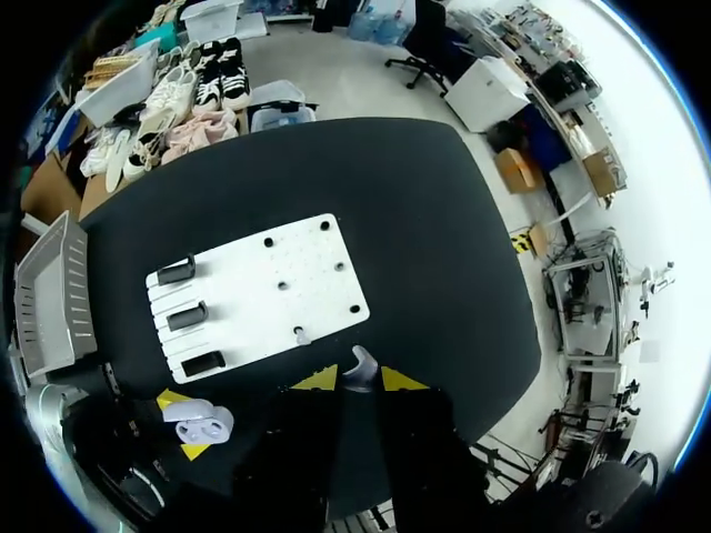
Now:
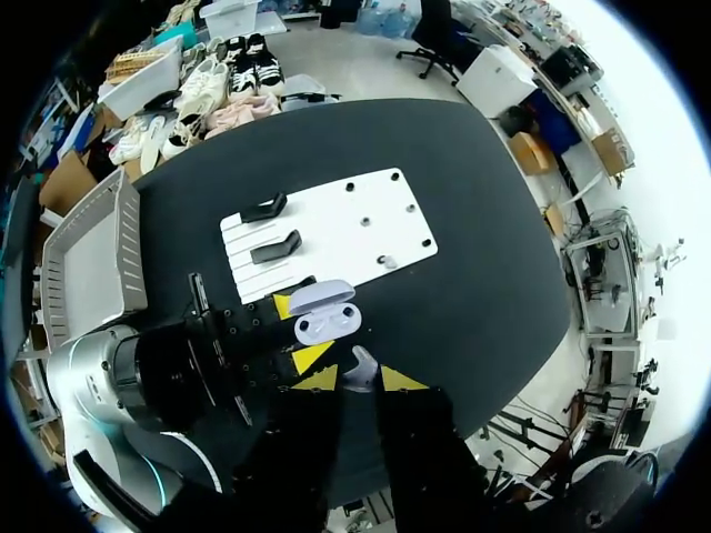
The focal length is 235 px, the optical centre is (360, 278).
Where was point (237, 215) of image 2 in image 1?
[156, 275]
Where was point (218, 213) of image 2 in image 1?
[149, 264]
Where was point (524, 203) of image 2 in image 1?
[495, 245]
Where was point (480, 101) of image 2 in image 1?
[468, 114]
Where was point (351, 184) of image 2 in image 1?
[270, 240]
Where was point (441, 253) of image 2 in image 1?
[374, 318]
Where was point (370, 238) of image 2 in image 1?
[287, 305]
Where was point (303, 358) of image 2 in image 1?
[190, 450]
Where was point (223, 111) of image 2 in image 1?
[182, 128]
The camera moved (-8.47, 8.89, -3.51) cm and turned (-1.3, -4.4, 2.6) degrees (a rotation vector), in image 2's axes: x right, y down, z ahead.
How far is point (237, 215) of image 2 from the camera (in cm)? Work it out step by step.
In image 1: (156, 275)
Lens distortion: too large to triangulate
Depth ≈ 29.7 cm
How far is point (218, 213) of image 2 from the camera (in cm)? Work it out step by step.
In image 1: (149, 264)
Lens distortion: too large to triangulate
Depth ≈ 29.8 cm
